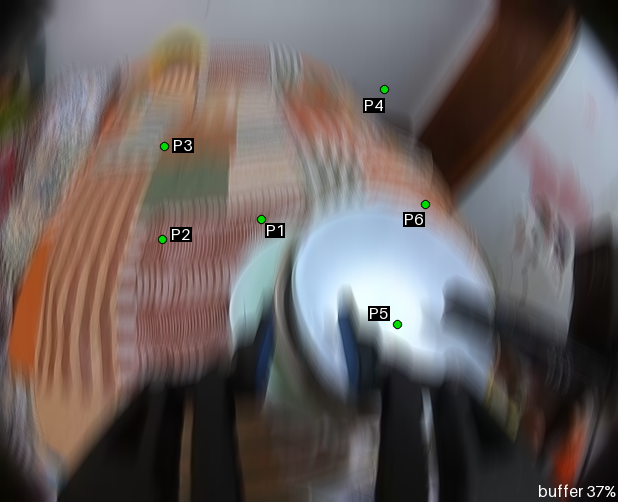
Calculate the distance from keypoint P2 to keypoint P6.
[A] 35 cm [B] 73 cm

[A] 35 cm

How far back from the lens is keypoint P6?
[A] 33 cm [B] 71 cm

[A] 33 cm

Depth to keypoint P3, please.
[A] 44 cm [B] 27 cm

[B] 27 cm

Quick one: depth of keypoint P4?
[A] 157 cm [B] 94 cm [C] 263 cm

[A] 157 cm

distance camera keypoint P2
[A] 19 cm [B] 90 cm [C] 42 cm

[A] 19 cm

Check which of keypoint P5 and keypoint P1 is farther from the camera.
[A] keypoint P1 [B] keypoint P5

[A] keypoint P1

